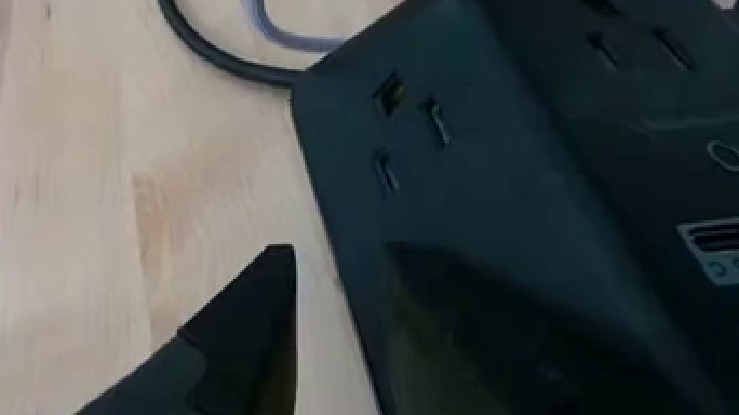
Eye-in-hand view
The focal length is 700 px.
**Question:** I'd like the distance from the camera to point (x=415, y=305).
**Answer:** Roughly 0.087 m.

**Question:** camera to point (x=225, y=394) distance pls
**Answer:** I'd say 0.062 m.

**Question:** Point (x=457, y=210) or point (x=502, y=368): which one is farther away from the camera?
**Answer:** My answer is point (x=457, y=210).

